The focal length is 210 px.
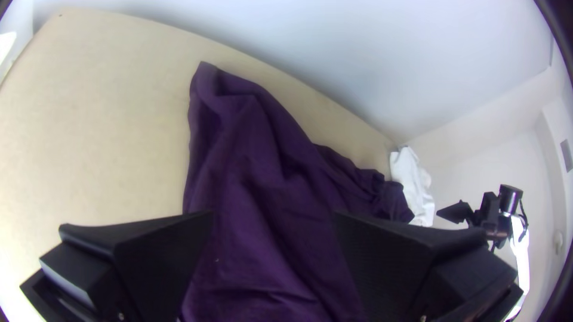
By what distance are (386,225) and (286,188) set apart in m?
0.203

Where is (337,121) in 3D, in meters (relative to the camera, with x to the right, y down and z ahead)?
(0.147, -0.098, 0.439)

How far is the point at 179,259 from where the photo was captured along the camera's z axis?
7.1cm

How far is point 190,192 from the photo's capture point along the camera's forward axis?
19.8 centimetres

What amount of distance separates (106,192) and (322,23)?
0.570 meters

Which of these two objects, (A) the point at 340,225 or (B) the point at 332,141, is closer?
(A) the point at 340,225

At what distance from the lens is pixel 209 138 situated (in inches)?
8.78

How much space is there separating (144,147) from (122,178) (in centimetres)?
4.2

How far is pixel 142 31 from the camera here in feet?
0.726

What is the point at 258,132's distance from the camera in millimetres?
238

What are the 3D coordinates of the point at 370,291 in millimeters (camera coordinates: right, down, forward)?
(42, 53, 67)

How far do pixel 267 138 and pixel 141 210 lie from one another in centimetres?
16.3

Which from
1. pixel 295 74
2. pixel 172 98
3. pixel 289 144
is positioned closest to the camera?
pixel 172 98

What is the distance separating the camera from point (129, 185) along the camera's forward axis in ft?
0.558

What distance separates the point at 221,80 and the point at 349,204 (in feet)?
0.956

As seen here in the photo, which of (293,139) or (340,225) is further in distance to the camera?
(293,139)

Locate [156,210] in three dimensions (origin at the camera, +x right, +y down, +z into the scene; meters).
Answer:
(-0.115, 0.046, 0.180)

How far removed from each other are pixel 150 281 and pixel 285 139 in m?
0.245

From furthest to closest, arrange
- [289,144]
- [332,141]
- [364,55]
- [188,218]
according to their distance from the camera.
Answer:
1. [364,55]
2. [332,141]
3. [289,144]
4. [188,218]

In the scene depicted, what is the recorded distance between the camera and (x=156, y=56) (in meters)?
0.227

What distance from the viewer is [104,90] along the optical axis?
17.2 cm

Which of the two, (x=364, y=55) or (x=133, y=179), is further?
(x=364, y=55)

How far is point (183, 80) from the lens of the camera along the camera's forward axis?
0.244 meters
